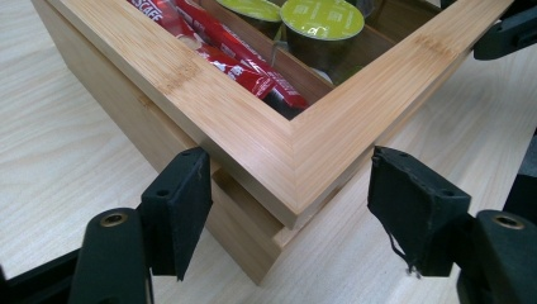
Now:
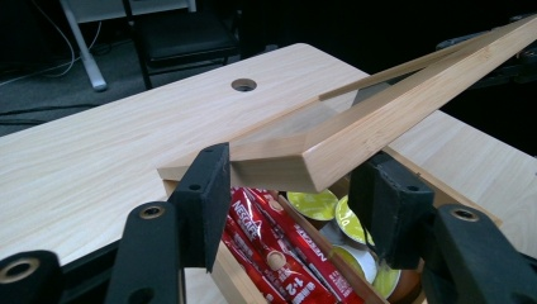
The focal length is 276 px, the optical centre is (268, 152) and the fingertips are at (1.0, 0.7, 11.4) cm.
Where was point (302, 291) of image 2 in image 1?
[230, 70]
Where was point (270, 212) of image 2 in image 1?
[185, 6]
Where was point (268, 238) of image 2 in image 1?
[176, 25]
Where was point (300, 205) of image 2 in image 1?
[231, 3]
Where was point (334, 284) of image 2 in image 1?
[275, 80]
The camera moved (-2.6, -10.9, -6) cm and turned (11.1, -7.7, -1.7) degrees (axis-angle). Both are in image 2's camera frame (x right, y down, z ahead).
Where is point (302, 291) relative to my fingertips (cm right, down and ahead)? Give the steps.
Match in image 1: (230, 70)
Lens distortion: small
Without the rotation = (230, 70) rotated by (-11.1, 7.7, 1.7) degrees = (270, 126)
Parallax in y = 126 - 291 = -165 px
Pixels from centre = 126 - 152 = -26 px
Depth = (focal length * move down - pixels from centre * move ahead) / parallax = (276 * (-10.9) - (-26) * (-6)) / (-165) = (-3008.4 - 156) / (-165) = -3164.4 / (-165) = 19.2 cm
Right of the camera = (x - centre x) * depth / focal length = (302 - 268) * 19.2 / 276 = 2.4 cm
Down from the camera = (y - centre y) * depth / focal length = (291 - 152) * 19.2 / 276 = 9.7 cm
From the fingertips = (right, down, depth) - fingertips = (2.4, 9.7, 19.2) - (1.0, 0.7, 11.4) = (1.4, 9.0, 7.8) cm
Between the fingers? no
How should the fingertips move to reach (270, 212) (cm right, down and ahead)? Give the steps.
Match in image 1: (185, 6)
Lens distortion: small
Without the rotation = (185, 6) rotated by (-11.1, 7.7, 1.7) degrees = (232, 70)
Parallax in y = 70 - 212 = -142 px
Pixels from centre = 70 - 152 = -82 px
Depth = (focal length * move down - pixels from centre * move ahead) / parallax = (276 * (-10.9) - (-82) * (-6)) / (-142) = (-3008.4 - 492) / (-142) = -3500.4 / (-142) = 24.7 cm
Right of the camera = (x - centre x) * depth / focal length = (270 - 268) * 24.7 / 276 = 0.2 cm
Down from the camera = (y - centre y) * depth / focal length = (212 - 152) * 24.7 / 276 = 5.4 cm
From the fingertips = (right, down, depth) - fingertips = (0.2, 5.4, 24.7) - (1.0, 0.7, 11.4) = (-0.8, 4.7, 13.3) cm
Between the fingers? no
